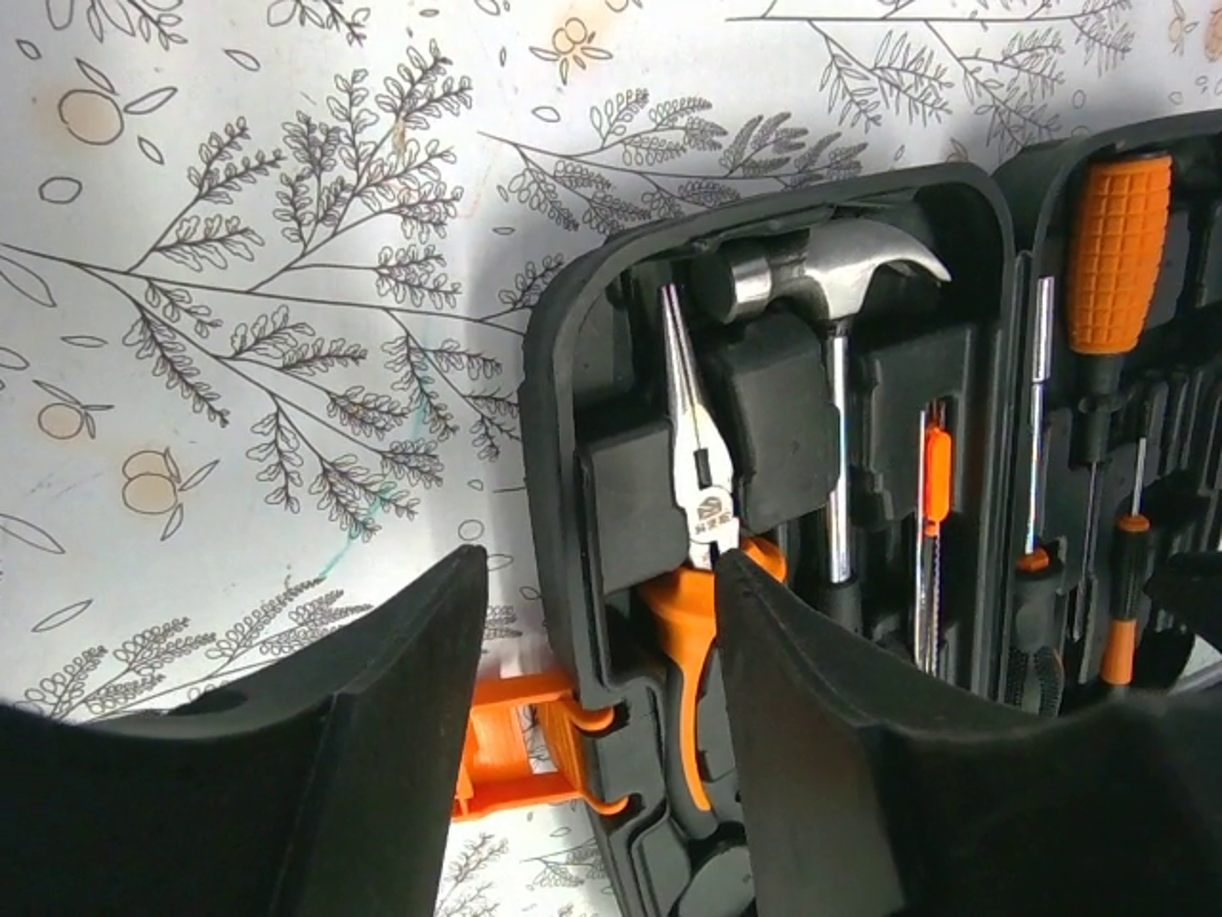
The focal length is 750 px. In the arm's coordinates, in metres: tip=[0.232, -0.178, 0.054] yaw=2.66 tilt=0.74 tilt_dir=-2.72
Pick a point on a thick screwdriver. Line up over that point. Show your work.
Thick screwdriver: pixel (1127, 199)
Going straight down, the gripper lands at: (565, 536)
Gap right in the image: about 0.192 m
Gap up in the image: about 0.073 m
Image right, in the arm's axes = (cos(yaw), sin(yaw)) = (cos(2.66), sin(2.66)) = (-0.886, 0.463)
Image up, in the arm's axes = (-sin(yaw), cos(yaw)) = (-0.463, -0.886)
Move = gap right * image right + gap up * image up = 0.192 * (-0.886, 0.463) + 0.073 * (-0.463, -0.886) = (-0.204, 0.024) m
New position = tip + move = (0.232, -0.178) + (-0.204, 0.024) = (0.028, -0.154) m
Distance to move = sqrt((-0.204)^2 + 0.024^2) = 0.205 m
Lined up before moving (within 0.02 m)? 0.205 >= 0.02, so no
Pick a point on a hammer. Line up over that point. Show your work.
Hammer: pixel (821, 266)
Going straight down, the gripper lands at: (565, 536)
Gap right in the image: about 0.073 m
Gap up in the image: about 0.055 m
Image right, in the arm's axes = (cos(yaw), sin(yaw)) = (cos(2.66), sin(2.66)) = (-0.886, 0.463)
Image up, in the arm's axes = (-sin(yaw), cos(yaw)) = (-0.463, -0.886)
Move = gap right * image right + gap up * image up = 0.073 * (-0.886, 0.463) + 0.055 * (-0.463, -0.886) = (-0.090, -0.015) m
New position = tip + move = (0.232, -0.178) + (-0.090, -0.015) = (0.142, -0.193) m
Distance to move = sqrt((-0.090)^2 + (-0.015)^2) = 0.091 m
Lined up before moving (within 0.02 m)? 0.091 >= 0.02, so no
